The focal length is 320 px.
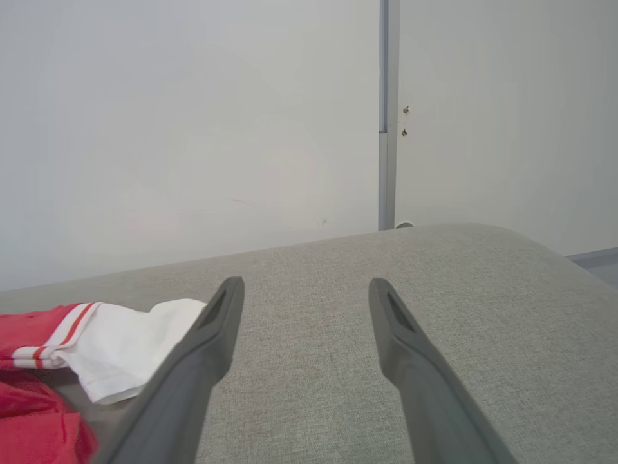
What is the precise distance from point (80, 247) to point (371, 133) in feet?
1.640

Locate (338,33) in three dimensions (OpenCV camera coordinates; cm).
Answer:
(4.1, -27.6, 43.8)

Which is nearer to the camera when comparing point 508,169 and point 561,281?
point 561,281

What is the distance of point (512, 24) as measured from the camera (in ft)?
1.627

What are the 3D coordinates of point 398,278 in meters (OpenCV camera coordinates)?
(0.082, 0.042, 0.293)

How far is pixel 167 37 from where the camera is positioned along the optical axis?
0.402 m

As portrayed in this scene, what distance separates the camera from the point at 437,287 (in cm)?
27.7

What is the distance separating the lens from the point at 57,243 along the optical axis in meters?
0.486

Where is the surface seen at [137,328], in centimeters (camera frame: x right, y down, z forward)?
(-12.9, 7.3, 23.5)

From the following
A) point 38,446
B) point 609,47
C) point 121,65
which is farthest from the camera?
point 609,47

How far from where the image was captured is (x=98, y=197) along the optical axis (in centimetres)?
46.8

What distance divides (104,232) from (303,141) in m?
0.345

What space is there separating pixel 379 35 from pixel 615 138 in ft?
1.788

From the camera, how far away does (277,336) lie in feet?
0.788

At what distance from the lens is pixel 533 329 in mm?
230

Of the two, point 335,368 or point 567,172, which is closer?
point 335,368

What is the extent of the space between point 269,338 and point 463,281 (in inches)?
6.95

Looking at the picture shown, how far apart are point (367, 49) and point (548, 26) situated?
322 mm

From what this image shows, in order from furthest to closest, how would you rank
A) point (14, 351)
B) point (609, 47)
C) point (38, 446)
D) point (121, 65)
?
point (609, 47), point (121, 65), point (14, 351), point (38, 446)

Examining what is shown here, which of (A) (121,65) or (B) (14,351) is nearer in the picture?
(B) (14,351)

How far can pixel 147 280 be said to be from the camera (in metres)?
0.341

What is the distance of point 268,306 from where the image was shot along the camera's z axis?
0.900 ft

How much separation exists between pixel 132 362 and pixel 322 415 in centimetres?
13.3
